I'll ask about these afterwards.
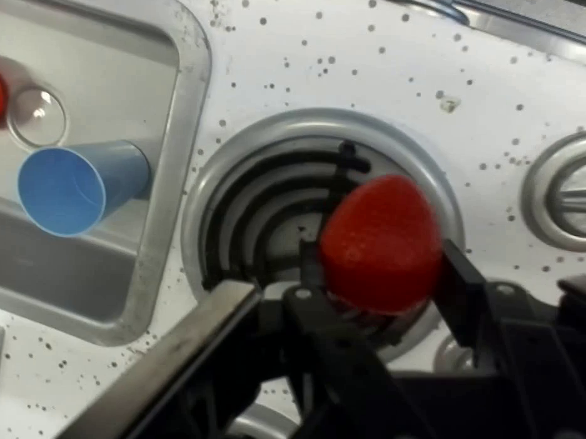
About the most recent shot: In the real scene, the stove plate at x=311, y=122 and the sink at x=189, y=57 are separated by 6 cm, point to point.
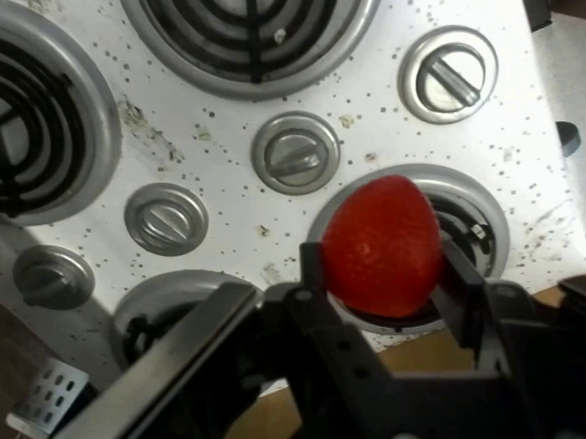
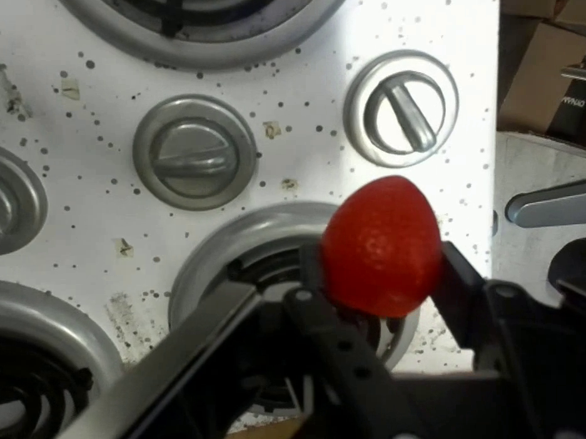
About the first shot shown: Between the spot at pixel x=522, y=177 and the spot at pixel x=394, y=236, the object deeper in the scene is the spot at pixel x=522, y=177.
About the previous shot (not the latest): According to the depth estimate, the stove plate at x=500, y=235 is 29 cm from the camera.
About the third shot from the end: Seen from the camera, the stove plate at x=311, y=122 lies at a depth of 21 cm.
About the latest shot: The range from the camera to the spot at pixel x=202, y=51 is 19 cm.
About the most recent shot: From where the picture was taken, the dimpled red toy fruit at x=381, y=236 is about 15 cm away.
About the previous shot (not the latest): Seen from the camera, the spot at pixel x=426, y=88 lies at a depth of 26 cm.
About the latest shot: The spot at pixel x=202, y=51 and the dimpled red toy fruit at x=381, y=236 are 11 cm apart.
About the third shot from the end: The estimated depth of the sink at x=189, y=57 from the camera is 21 cm.
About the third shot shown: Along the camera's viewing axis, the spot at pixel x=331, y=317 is 11 cm out.
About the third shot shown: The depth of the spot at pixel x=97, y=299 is 24 cm.
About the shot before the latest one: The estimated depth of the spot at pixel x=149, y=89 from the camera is 27 cm.
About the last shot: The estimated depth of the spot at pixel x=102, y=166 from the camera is 21 cm.
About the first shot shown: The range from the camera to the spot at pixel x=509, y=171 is 21 cm.
